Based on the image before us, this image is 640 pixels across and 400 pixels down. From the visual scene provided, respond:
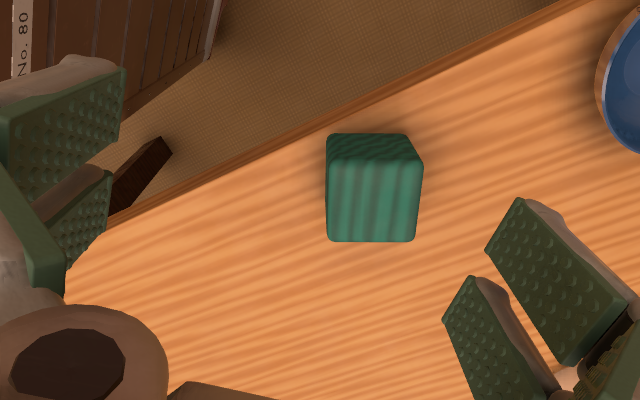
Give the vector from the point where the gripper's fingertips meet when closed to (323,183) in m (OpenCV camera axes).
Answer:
(0.007, -0.021, 0.313)

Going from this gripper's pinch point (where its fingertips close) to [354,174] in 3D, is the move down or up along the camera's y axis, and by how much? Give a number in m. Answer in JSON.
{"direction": "up", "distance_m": 0.024}

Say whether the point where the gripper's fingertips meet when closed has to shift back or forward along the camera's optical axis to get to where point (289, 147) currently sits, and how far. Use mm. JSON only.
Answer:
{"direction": "forward", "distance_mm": 295}

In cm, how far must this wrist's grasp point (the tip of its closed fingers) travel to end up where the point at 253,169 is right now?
31.4

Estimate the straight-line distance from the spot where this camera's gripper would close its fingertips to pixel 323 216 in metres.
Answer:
0.33

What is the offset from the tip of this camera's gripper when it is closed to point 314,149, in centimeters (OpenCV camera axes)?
(-0.2, -5.4, 29.6)

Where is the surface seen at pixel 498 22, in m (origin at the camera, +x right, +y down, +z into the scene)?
(0.441, -0.438, 1.063)

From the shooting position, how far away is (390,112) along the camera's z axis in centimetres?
40.9

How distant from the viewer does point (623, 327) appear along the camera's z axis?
0.287 ft

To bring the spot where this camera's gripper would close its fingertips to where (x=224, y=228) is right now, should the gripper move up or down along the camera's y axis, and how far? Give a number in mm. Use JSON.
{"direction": "down", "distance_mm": 27}

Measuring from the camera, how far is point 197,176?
48.0 cm

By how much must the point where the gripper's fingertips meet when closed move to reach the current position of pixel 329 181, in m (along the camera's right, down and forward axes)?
(0.011, -0.019, 0.228)

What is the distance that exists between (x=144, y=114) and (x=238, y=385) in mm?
836

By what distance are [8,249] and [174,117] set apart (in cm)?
119.7

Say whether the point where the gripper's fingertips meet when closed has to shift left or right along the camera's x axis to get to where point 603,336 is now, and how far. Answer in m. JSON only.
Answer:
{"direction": "right", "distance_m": 0.065}

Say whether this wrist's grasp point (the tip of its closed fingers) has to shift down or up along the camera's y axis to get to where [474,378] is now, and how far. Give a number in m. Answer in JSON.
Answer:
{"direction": "down", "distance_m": 0.047}

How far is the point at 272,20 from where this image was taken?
3.463 ft

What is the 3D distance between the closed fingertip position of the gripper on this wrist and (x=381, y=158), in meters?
0.23

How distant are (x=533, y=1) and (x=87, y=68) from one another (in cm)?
119.2

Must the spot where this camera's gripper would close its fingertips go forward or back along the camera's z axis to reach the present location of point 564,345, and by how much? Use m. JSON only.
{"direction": "back", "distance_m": 0.034}
